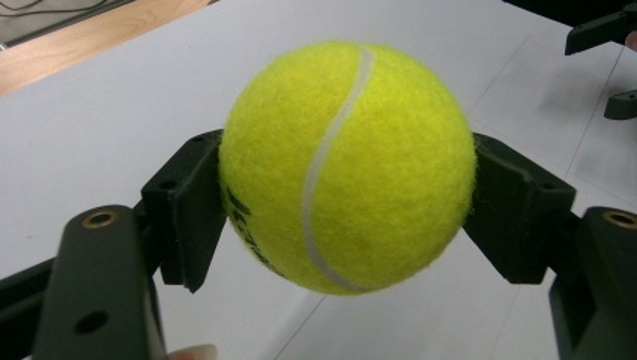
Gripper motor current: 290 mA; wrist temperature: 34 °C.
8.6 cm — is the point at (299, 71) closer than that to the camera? Yes.
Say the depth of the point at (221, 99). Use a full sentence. From the look of it, the point at (221, 99) is 27.8 cm from the camera.
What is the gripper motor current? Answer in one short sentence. The gripper motor current is 290 mA.
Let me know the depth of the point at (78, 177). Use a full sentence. Relative to the camera, the point at (78, 177) sits at a depth of 22.5 cm.
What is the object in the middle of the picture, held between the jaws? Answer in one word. Ball
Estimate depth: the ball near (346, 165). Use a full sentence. From the viewpoint of this photo, the ball near (346, 165) is 5.6 cm away.
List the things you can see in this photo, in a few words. Tennis ball, black gripper jaws, white surface, wooden edge, cable
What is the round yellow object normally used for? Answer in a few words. Playing tennis
